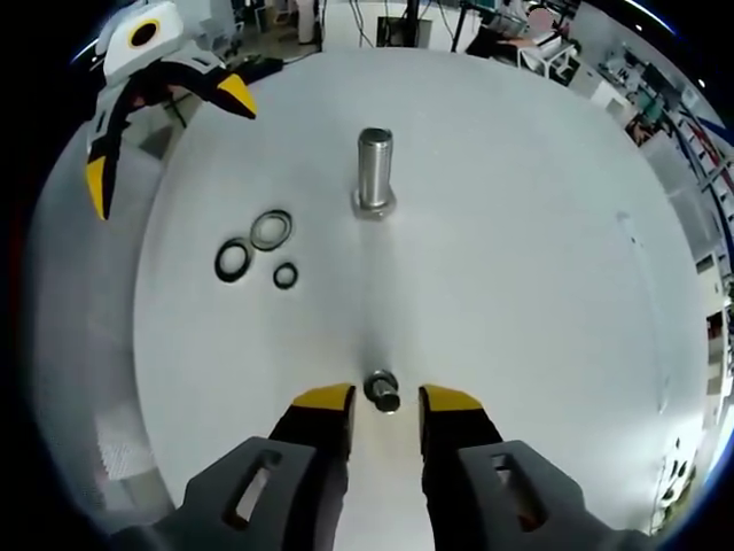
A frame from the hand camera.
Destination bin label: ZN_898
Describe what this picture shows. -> Two bolts standing on end and three rings lie on a white table, with black and yellow gripper fingers near the bottom and another gripper at the upper left.
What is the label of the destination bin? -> The destination bin label is ZN_898.
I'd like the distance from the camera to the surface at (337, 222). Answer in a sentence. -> Along the camera's viewing axis, the surface at (337, 222) is 17.1 cm out.
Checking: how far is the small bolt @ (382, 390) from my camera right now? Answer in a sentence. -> The estimated depth of the small bolt @ (382, 390) from the camera is 11.8 cm.
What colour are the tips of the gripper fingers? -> The tips of the gripper fingers are yellow.
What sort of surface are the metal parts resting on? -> A plain white tabletop
